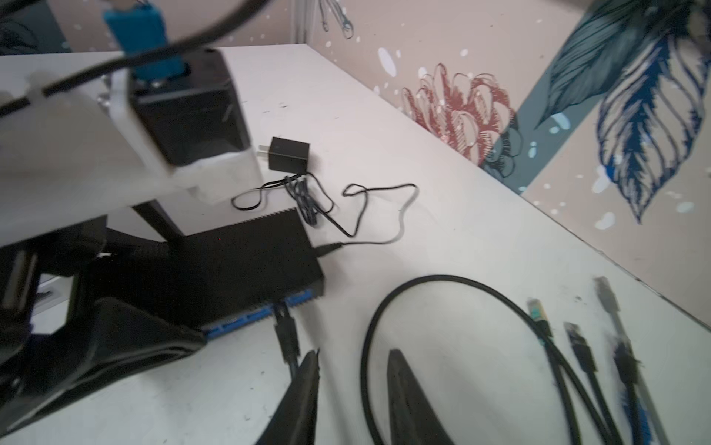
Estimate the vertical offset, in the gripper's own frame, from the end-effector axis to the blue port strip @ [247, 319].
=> Move the gripper 4.0 cm down.
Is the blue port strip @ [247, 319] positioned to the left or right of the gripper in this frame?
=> The blue port strip @ [247, 319]? left.
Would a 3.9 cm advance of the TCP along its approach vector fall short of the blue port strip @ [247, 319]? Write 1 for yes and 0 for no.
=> 1
